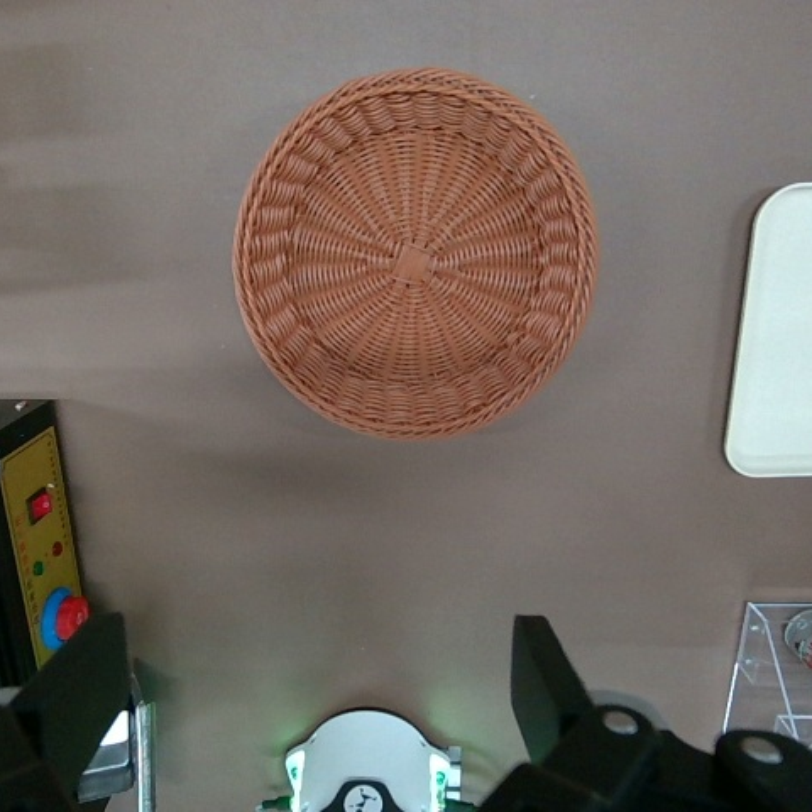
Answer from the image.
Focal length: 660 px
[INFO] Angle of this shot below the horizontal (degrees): 73
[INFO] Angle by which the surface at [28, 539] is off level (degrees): 90
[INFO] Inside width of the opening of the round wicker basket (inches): 11
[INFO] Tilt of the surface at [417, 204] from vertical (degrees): 89
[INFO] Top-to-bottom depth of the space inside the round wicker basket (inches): 2
